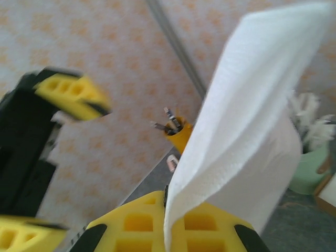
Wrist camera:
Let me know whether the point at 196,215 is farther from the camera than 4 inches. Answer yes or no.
No.
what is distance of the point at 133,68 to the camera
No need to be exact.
Maybe 74 centimetres.
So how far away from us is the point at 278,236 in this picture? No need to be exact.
45 centimetres or so.
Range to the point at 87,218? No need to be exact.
Around 79 centimetres.
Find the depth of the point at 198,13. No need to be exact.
The camera is 63 centimetres from the point at 198,13.
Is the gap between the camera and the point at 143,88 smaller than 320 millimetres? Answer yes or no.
No.
